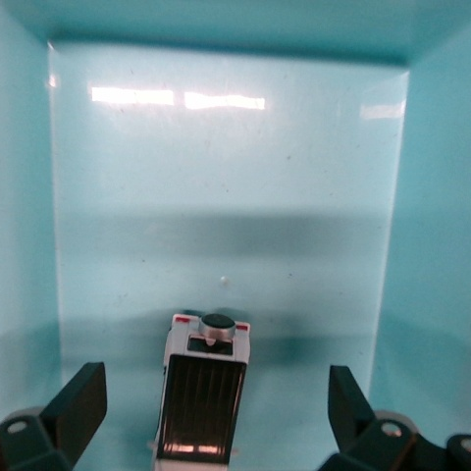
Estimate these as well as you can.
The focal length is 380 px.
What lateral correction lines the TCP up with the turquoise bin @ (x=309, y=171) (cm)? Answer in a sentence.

Laterally, the turquoise bin @ (x=309, y=171) lies away from the gripper tips by 5.2 cm right.

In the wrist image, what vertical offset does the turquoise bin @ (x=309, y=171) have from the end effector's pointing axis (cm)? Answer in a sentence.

According to the wrist camera, the turquoise bin @ (x=309, y=171) sits relative to the claw's center line at 9.2 cm up.

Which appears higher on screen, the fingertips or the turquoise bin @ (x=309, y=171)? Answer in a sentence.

In the picture, the turquoise bin @ (x=309, y=171) appears higher than the fingertips.

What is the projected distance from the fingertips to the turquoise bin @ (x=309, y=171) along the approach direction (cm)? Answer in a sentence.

The gripper's remaining advance to be level with the turquoise bin @ (x=309, y=171) is 8.6 cm.

